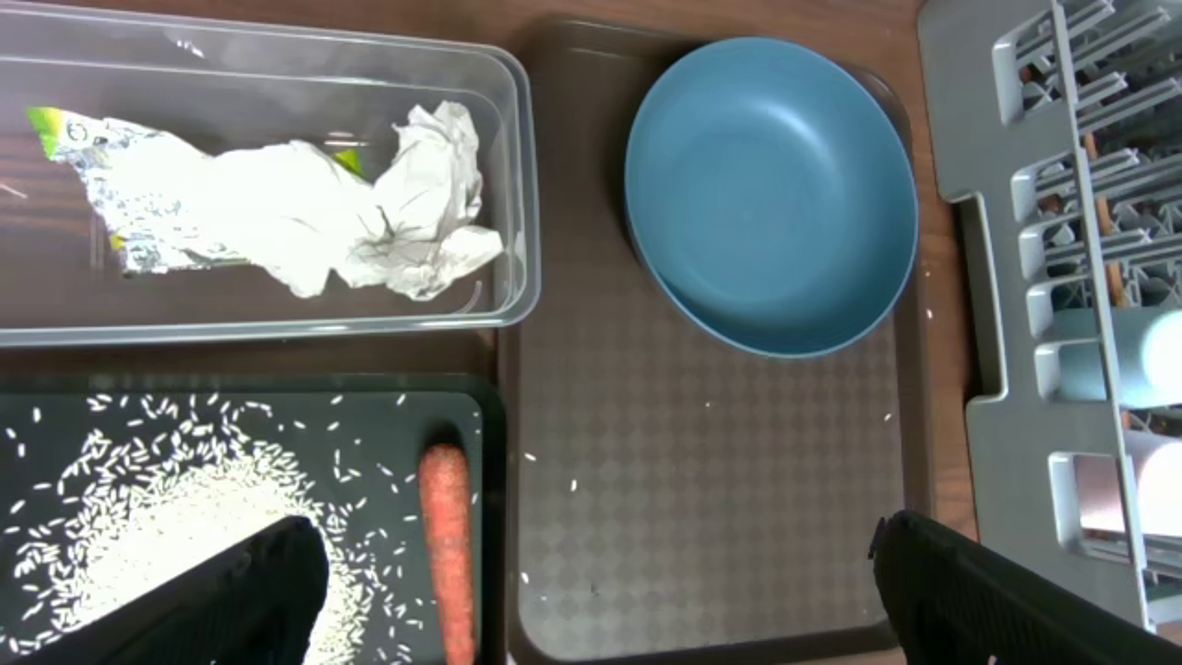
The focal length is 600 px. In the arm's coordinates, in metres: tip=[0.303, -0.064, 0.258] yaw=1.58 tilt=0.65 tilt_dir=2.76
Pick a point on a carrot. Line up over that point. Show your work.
Carrot: pixel (440, 468)
Going straight down, the gripper lands at: (464, 452)
Gap right in the image ~ -0.014 m
Gap up in the image ~ -0.008 m
Image right, in the arm's axes = (cos(yaw), sin(yaw)) = (cos(1.58), sin(1.58)) = (-0.009, 1.000)
Image up, in the arm's axes = (-sin(yaw), cos(yaw)) = (-1.000, -0.009)
Move = gap right * image right + gap up * image up = -0.014 * (-0.009, 1.000) + (-0.008) * (-1.000, -0.009) = (0.008, -0.014) m
New position = tip + move = (0.303, -0.064) + (0.008, -0.014) = (0.311, -0.078) m
Length of the move = sqrt(0.008**2 + (-0.014)**2) = 0.016 m
Lined up before moving (within 0.02 m)? 0.016 < 0.02, so yes
